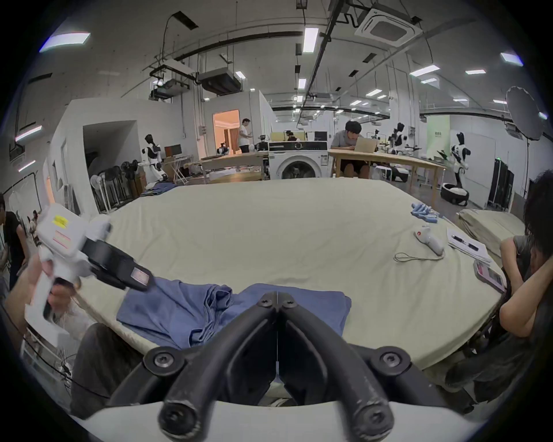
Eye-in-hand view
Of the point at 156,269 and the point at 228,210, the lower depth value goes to the point at 156,269.
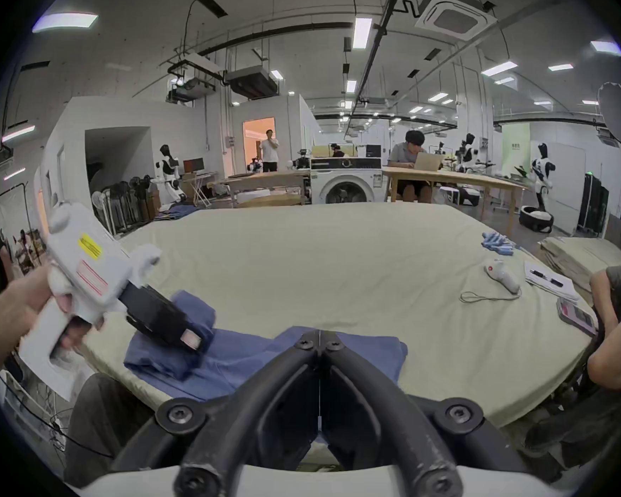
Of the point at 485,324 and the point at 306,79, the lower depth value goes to the point at 485,324.
